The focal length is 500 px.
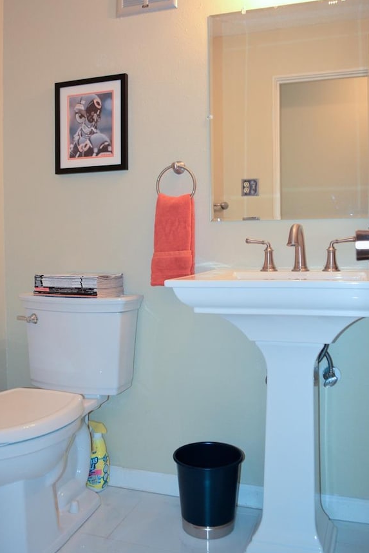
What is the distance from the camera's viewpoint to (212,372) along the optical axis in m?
1.83

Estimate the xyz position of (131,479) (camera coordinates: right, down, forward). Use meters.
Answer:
(-0.20, 0.78, 1.94)

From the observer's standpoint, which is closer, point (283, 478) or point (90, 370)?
point (283, 478)

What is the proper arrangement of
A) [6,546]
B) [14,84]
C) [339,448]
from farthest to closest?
1. [14,84]
2. [339,448]
3. [6,546]

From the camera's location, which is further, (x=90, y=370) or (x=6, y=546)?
(x=90, y=370)

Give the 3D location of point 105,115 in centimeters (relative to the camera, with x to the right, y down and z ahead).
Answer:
(-30, -62, 192)

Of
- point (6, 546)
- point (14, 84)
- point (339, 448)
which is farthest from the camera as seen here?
point (14, 84)

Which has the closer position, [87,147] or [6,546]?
[6,546]

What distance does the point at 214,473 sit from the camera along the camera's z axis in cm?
156

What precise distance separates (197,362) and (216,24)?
4.00 feet

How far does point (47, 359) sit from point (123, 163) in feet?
2.55

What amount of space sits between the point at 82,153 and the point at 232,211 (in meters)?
0.65

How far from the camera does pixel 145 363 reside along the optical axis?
6.27ft

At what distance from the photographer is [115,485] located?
1.96 m

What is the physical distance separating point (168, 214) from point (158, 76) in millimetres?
546

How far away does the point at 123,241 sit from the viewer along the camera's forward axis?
193cm

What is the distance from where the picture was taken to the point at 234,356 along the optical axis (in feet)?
5.93

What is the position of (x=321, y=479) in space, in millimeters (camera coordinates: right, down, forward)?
(461, 686, 1718)

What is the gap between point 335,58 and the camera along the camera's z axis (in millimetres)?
1652

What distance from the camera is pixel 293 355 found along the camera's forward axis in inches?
56.6

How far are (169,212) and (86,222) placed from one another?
42 cm

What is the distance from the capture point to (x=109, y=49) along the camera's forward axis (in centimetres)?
192

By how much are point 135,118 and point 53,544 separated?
4.82 ft
